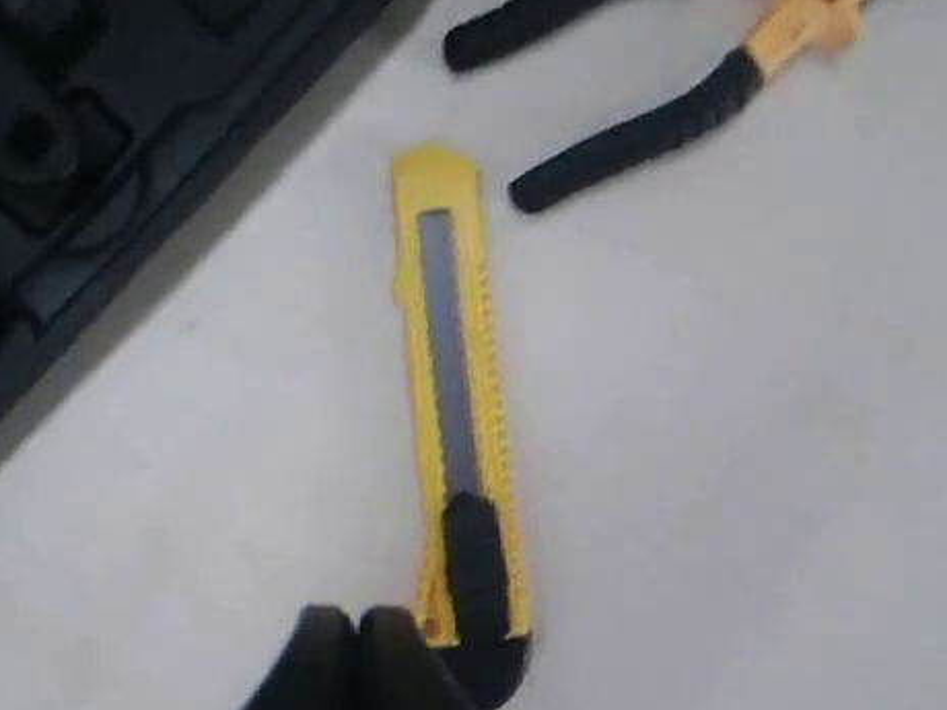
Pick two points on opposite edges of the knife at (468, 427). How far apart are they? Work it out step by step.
Real span ≈ 2.5 cm
Edge pixels: (413, 431), (508, 425)
Apparent span = √((508 - 413)² + (431 - 425)²) = 95 px
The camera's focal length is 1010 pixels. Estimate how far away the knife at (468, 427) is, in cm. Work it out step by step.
Depth = focal length · real span / apparent span = 1010 · 2.5 / 95 = 26.6 cm
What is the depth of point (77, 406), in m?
0.28
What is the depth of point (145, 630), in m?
0.28
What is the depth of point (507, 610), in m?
0.27
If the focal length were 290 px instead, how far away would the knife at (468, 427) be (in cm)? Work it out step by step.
Depth = focal length · real span / apparent span = 290 · 2.5 / 95 = 7.6 cm
